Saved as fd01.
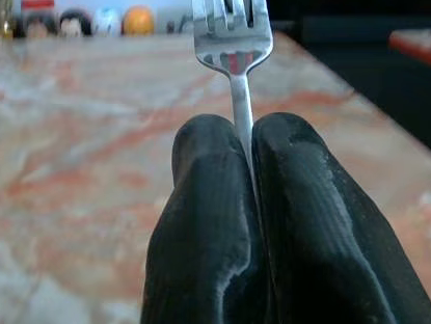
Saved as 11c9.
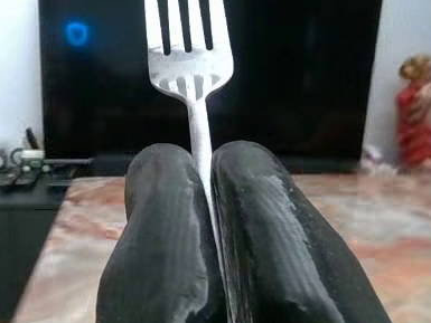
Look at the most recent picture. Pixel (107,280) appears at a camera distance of seven centimetres.
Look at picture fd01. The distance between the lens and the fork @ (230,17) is thirteen centimetres.
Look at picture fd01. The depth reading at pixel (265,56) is twelve centimetres.
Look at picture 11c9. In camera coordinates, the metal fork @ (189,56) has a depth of twelve centimetres.
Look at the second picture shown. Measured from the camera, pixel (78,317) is thirty-eight centimetres away.
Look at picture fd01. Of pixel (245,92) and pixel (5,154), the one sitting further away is pixel (5,154).
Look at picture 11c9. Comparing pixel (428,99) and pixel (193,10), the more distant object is pixel (428,99).
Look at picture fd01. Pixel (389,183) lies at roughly thirty-four centimetres from the camera.
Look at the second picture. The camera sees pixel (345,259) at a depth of seven centimetres.
